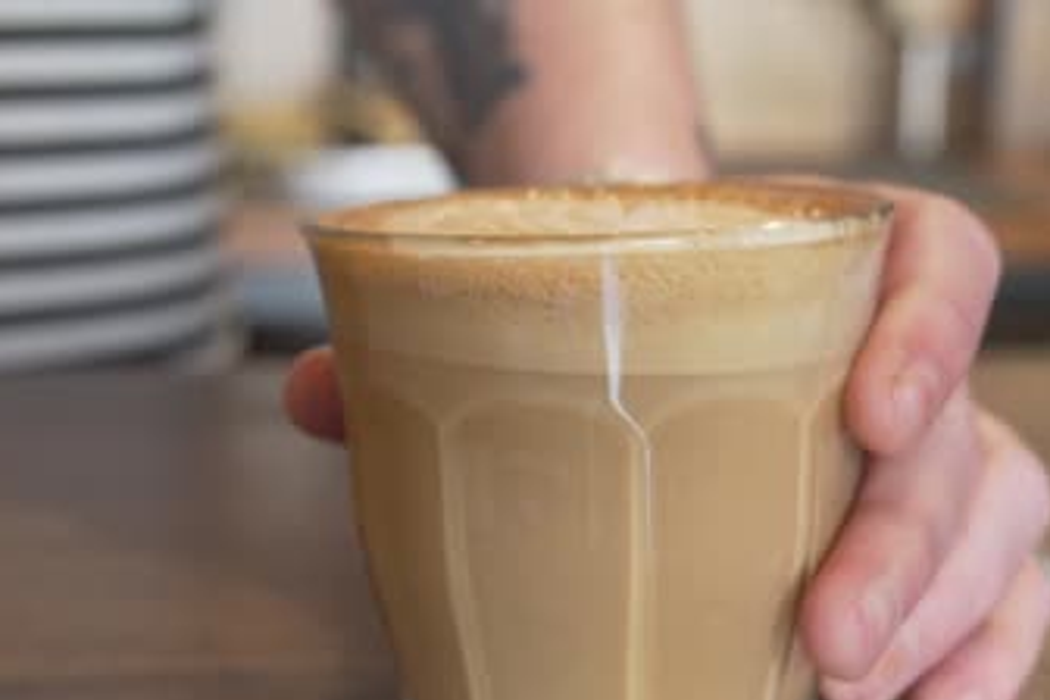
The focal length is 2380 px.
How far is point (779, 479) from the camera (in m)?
0.340
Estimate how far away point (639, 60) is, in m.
0.493
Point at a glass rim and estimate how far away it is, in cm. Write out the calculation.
Pixel: (764, 192)
Endpoints: (301, 229), (889, 204)
Span in the image = sqrt((889 - 301)^2 + (229 - 204)^2) = 589 px
Actual span: about 8.6 cm
Depth = focal length * actual span / span in the image = 2380 * 8.6 / 589 = 34.8 cm
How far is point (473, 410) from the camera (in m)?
0.331
